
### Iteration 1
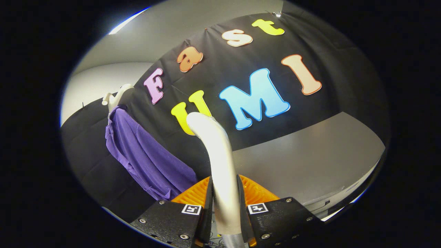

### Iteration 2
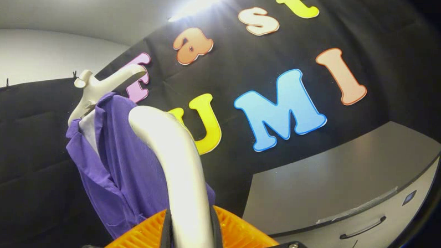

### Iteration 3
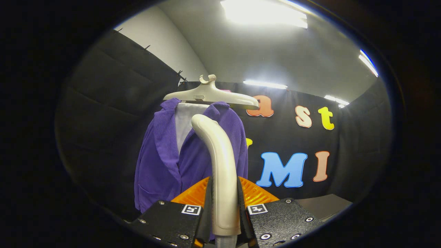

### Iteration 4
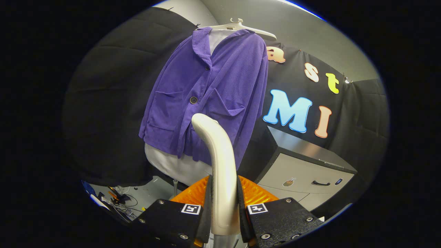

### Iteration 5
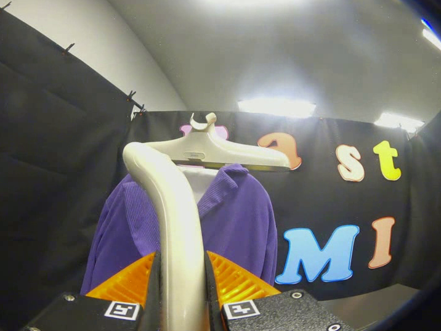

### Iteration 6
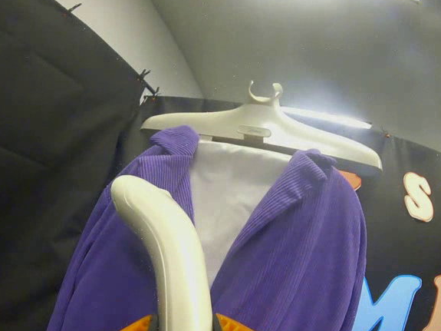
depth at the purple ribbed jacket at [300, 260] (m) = 0.227
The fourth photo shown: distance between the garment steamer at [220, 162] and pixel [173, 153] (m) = 0.281
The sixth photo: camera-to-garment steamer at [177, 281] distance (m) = 0.112
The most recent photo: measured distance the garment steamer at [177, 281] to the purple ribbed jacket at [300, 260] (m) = 0.160
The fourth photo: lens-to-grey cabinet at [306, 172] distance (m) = 0.274
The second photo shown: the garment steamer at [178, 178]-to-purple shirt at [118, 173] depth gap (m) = 0.239
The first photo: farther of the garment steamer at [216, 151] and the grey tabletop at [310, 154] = grey tabletop
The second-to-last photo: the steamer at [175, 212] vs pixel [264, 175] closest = steamer at [175, 212]
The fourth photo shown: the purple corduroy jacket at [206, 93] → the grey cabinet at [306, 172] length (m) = 0.425
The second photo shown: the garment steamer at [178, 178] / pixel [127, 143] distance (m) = 0.293
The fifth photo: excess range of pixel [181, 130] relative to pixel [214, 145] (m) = 0.720
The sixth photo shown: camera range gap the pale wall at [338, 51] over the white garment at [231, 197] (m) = 1.849
